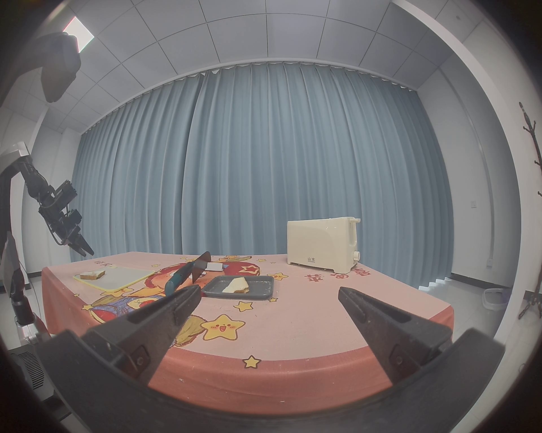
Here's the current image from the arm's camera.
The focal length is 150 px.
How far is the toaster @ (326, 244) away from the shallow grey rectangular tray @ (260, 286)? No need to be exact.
about 219 mm
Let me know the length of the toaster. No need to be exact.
about 231 mm
